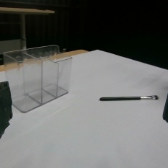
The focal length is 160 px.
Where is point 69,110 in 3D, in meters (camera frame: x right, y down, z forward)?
(-0.029, 0.053, 0.309)

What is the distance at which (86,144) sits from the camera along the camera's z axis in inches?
9.40

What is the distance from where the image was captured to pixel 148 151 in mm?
244

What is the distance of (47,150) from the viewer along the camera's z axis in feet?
0.714

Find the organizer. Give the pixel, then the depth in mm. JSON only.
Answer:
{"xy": [37, 77], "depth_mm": 275}

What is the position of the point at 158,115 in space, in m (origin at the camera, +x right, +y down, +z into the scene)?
(0.153, 0.066, 0.335)

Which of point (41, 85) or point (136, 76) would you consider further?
point (136, 76)

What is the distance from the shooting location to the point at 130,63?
0.645 metres

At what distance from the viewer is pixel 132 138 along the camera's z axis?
26.3 centimetres

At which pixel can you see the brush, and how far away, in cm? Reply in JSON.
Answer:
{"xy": [130, 97], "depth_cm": 38.1}

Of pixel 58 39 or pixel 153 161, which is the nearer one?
pixel 153 161

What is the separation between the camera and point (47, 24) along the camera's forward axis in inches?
111.70

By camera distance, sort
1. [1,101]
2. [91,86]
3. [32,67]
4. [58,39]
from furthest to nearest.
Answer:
[58,39]
[91,86]
[32,67]
[1,101]

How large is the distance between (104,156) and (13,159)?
0.123m

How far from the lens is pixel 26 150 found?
21.3 centimetres

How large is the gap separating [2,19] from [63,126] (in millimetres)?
2372

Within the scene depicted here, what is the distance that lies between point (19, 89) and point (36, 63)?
0.056 meters

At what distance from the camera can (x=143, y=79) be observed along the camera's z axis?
0.503 m

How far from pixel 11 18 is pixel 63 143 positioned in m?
2.479
